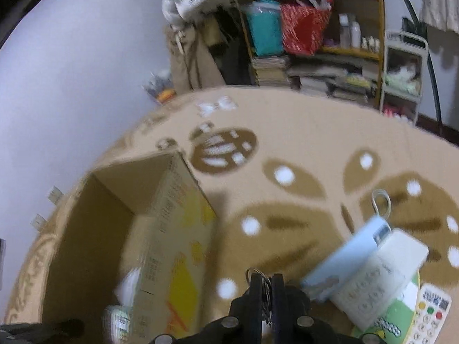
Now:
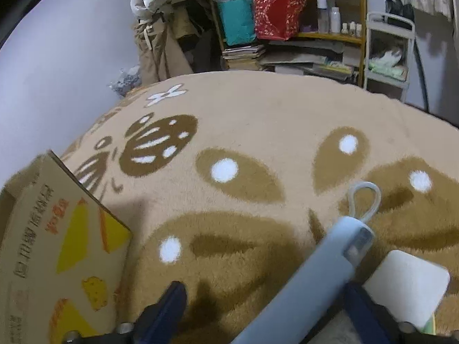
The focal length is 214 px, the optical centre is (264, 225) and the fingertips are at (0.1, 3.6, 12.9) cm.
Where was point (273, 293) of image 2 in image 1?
[324, 253]
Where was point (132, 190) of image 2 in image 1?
[211, 184]
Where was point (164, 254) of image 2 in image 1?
[246, 228]
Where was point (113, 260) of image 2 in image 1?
[206, 232]
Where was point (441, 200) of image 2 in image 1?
[427, 200]
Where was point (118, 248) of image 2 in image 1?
[209, 223]
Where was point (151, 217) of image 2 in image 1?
[232, 204]
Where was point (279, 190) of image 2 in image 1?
[322, 191]
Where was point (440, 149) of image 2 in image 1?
[434, 165]
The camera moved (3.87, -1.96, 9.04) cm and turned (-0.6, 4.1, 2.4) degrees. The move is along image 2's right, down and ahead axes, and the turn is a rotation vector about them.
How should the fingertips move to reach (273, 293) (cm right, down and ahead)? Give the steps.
Same point in image 1: (324, 253)
Lens distortion: small
With the camera's turn undone = (324, 253) rotated by (0.6, -4.1, -2.4) degrees = (309, 248)
Disparity in y = 248 - 293 = -45 px
Pixels from centre = 248 - 225 = 23 px
Depth = (focal length * move down - pixels from centre * move ahead) / disparity = (214 * (-1.96) - 23 * 9.04) / (-45) = (-419.44 - 207.92) / (-45) = -627.36 / (-45) = 13.9 cm
Right of the camera: about 0.6 cm
Down from the camera: about 4.6 cm
From the fingertips = (right, down, depth) - fingertips = (0.6, 4.6, 13.9) - (0.1, 3.6, 12.9) = (0.5, 1.0, 1.0) cm
Between the fingers? maybe
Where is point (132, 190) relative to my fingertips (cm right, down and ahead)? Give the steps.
Same point in image 1: (211, 184)
Lens distortion: too large to triangulate
Depth: about 18.8 cm
Right of the camera: about -13.6 cm
Down from the camera: about -3.6 cm
From the fingertips = (right, down, depth) - fingertips = (-13.6, -3.6, 18.8) - (0.1, 3.6, 12.9) = (-13.7, -7.2, 5.9) cm
Between the fingers? no
